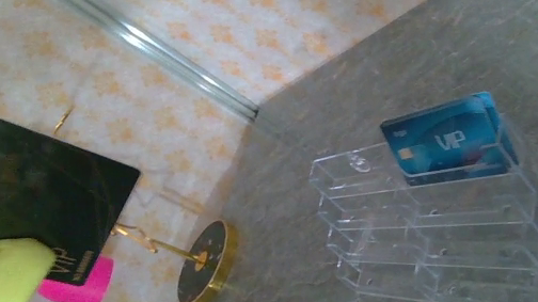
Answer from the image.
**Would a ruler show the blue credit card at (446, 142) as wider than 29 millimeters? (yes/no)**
Yes.

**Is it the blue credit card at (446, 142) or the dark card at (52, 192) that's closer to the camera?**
dark card

